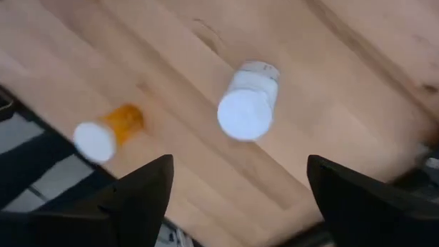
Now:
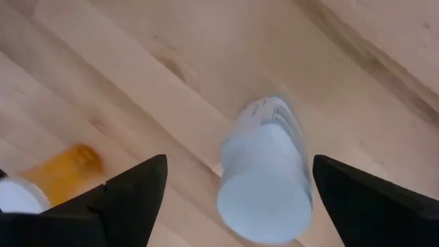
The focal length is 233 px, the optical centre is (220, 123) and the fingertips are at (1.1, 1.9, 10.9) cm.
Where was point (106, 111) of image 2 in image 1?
[152, 77]
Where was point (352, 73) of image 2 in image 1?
[337, 47]
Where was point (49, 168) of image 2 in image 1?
[110, 119]
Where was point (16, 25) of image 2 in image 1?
[86, 8]
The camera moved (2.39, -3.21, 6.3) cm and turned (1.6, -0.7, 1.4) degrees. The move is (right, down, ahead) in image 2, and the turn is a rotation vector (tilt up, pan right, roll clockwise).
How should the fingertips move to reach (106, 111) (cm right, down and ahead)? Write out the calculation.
Same point in image 1: (152, 77)
Lens distortion: small
Corrected for the turn = (152, 77) rotated by (-1.6, 0.7, -1.4) degrees = (154, 85)
Disparity in x = 154 - 106 = 48 px
Pixels from centre = 154 - 220 = -66 px
Depth = (focal length × move right - pixels from centre × move ahead) / disparity = (233 × 2.39 - (-66) × 6.3) / 48 = (556.87 - (-415.8)) / 48 = 972.67 / 48 = 20.3 cm
Right of the camera = (x - centre x) × depth / focal length = (106 - 220) × 20.3 / 233 = -9.9 cm
Down from the camera = (y - centre y) × depth / focal length = (111 - 123) × 20.3 / 233 = -1.0 cm
Offset = (right, down, depth) - fingertips = (-9.9, -1.0, 20.3) - (1.1, 1.9, 10.9) = (-11.0, -2.9, 9.4) cm
Is that point where the fingertips would close? no
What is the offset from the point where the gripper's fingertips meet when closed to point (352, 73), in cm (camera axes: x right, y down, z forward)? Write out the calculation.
Same point in image 1: (337, 47)
Lens distortion: small
Corrected for the turn = (337, 47) rotated by (-1.6, 0.7, -1.4) degrees = (338, 51)
Disparity in y = 51 - 73 = -22 px
Pixels from centre = 51 - 123 = -72 px
Depth = (focal length × move down - pixels from centre × move ahead) / disparity = (233 × (-3.21) - (-72) × 6.3) / (-22) = (-747.93 - (-453.6)) / (-22) = -294.33 / (-22) = 13.4 cm
Right of the camera = (x - centre x) × depth / focal length = (352 - 220) × 13.4 / 233 = 7.6 cm
Down from the camera = (y - centre y) × depth / focal length = (73 - 123) × 13.4 / 233 = -2.9 cm
Offset = (right, down, depth) - fingertips = (7.6, -2.9, 13.4) - (1.1, 1.9, 10.9) = (6.5, -4.8, 2.5) cm
Is that point where the fingertips would close? no
